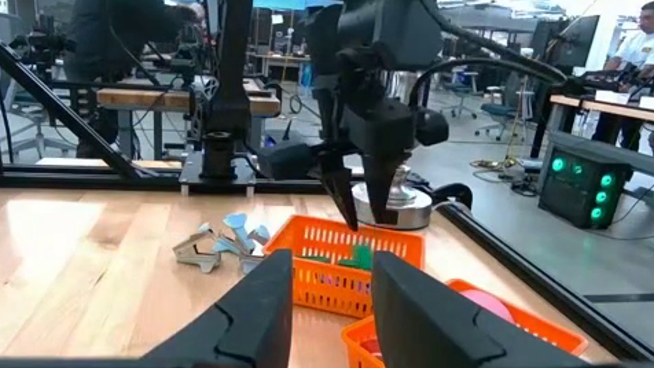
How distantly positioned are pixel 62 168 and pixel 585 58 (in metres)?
4.080

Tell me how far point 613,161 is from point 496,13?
6.245ft

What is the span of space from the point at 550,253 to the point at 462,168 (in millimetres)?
1387

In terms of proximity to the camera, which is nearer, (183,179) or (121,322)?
(121,322)

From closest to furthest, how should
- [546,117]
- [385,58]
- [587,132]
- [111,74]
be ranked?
[385,58] < [111,74] < [587,132] < [546,117]

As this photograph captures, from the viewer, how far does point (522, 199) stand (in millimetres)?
3635

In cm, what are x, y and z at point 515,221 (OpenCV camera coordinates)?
(129.6, 26.2, 316.2)

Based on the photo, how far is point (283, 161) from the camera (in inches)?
15.87

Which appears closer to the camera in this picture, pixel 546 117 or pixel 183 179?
pixel 183 179

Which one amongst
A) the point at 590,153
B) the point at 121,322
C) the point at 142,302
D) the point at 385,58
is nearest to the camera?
the point at 385,58

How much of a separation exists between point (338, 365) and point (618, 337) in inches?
10.60

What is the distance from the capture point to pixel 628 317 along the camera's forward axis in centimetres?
207.5

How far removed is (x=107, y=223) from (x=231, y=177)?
8.70 inches

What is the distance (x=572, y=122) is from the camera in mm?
3681

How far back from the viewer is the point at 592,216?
314.0 cm

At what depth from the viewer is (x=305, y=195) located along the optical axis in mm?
764

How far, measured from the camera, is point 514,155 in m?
4.042

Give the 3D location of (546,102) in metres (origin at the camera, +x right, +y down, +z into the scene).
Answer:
(1.885, -0.704, 4.000)

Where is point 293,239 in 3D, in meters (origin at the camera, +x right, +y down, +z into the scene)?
(-0.039, 0.063, 0.506)

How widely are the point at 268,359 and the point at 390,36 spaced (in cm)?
31.3

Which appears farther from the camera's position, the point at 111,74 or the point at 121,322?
the point at 111,74

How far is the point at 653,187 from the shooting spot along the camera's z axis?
3.697 meters

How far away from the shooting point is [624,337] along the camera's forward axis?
42.7 centimetres
